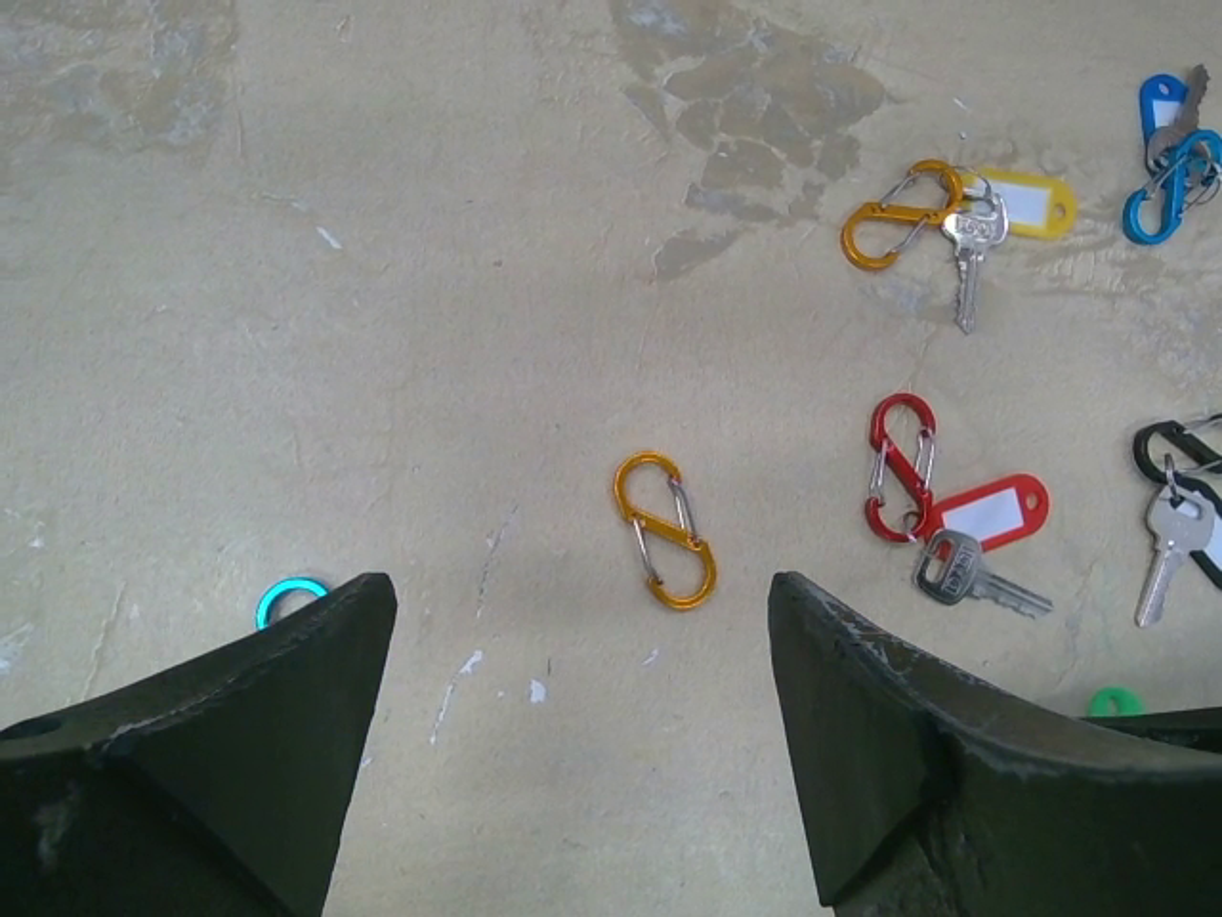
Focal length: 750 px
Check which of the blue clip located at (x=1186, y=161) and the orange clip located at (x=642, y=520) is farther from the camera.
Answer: That would be the blue clip.
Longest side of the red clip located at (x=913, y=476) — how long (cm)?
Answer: I'd put the red clip located at (x=913, y=476) at 5.1 centimetres.
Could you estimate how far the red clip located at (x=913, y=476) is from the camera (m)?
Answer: 0.251 metres.
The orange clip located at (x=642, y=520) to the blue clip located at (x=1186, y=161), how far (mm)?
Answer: roughly 253 millimetres
